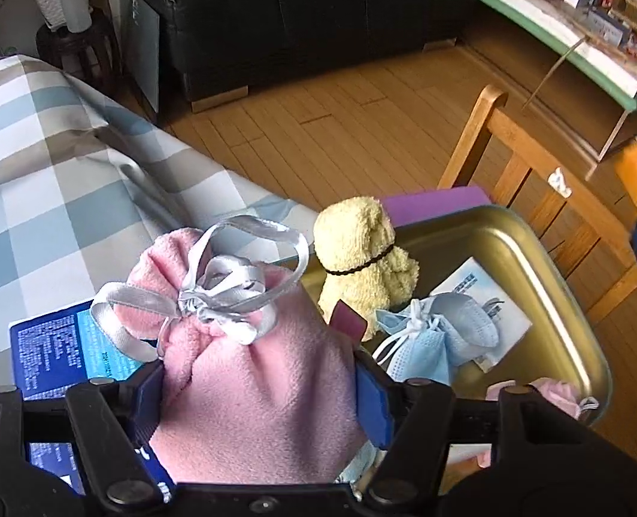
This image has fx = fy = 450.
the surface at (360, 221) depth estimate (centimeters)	28
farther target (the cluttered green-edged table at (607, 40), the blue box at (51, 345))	cluttered green-edged table
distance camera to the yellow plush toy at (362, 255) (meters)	0.29
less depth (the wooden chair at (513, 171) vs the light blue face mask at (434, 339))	light blue face mask
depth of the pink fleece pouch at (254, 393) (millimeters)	112
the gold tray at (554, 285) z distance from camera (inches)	13
